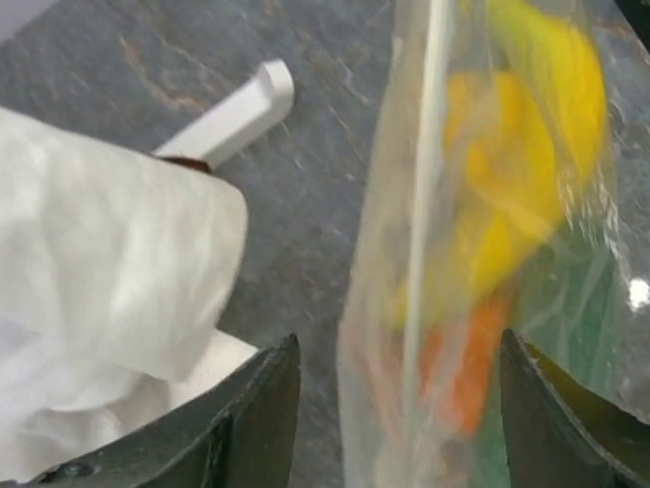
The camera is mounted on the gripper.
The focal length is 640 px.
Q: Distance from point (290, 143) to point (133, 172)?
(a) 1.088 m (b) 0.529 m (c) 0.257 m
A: (c) 0.257 m
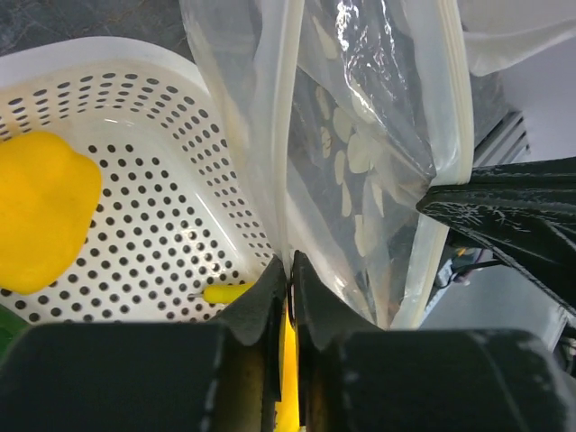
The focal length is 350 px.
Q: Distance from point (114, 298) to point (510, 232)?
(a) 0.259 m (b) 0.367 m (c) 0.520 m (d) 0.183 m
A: (a) 0.259 m
